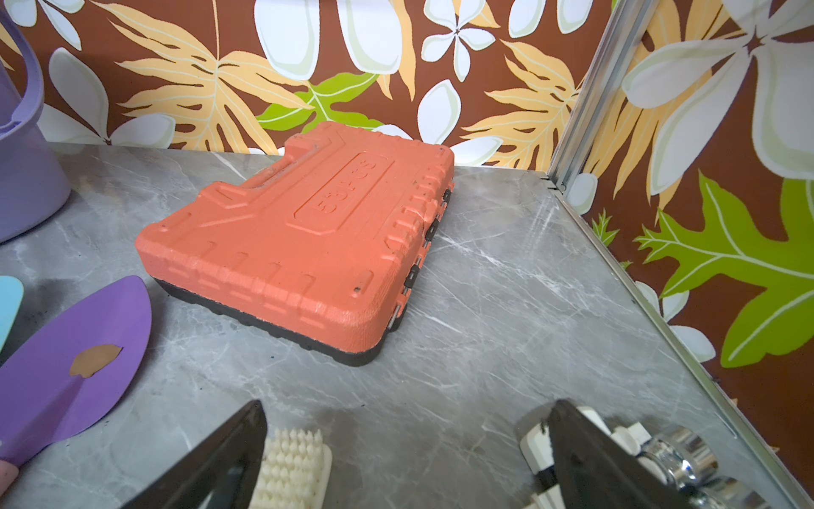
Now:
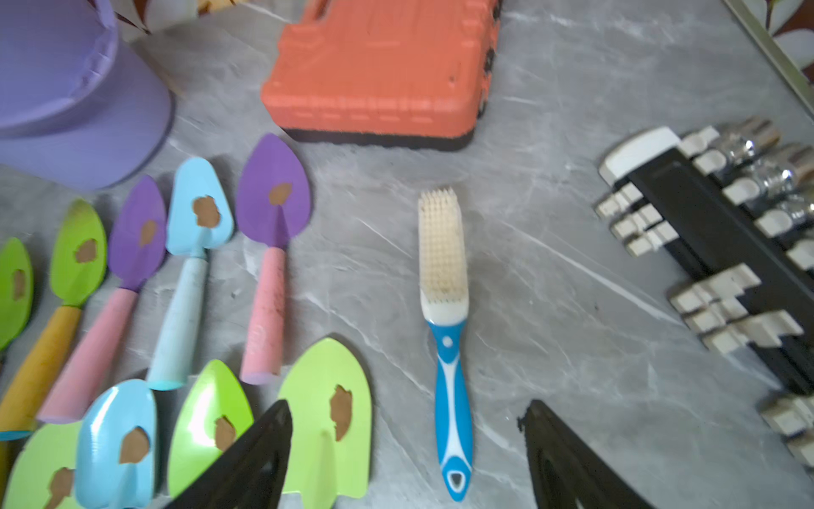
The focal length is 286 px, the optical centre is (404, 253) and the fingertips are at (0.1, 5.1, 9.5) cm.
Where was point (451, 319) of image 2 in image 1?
out of view
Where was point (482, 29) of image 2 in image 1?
[406, 248]
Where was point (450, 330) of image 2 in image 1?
out of view
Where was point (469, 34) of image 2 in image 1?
[392, 249]
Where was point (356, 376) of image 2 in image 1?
out of view
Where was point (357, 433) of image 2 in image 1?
out of view
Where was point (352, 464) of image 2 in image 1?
out of view
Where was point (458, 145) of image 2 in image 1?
[357, 361]
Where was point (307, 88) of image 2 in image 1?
[193, 246]
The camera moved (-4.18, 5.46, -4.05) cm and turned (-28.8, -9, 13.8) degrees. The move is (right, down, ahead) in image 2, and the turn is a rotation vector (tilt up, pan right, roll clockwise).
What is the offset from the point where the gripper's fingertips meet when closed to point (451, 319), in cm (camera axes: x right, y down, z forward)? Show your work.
In image 1: out of view, so can't triangulate
Depth ≈ 20.2 cm
Right of the camera ≈ 3.3 cm
Down from the camera ≈ 4.4 cm
Offset = (right, down, depth) - fingertips = (3.3, 4.4, 20.2) - (0.1, 5.1, 9.5) = (3.2, -0.7, 10.7) cm
Between the fingers? no
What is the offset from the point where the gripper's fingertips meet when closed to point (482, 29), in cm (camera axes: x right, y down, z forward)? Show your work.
In image 1: (406, 248)
Lens distortion: small, but non-square pixels can throw off triangulation
Depth ≈ 22.4 cm
Right of the camera ≈ 6.1 cm
Down from the camera ≈ -16.4 cm
Offset = (right, down, depth) - fingertips = (6.1, -16.4, 22.4) - (0.1, 5.1, 9.5) = (6.0, -21.5, 12.9) cm
Between the fingers? no
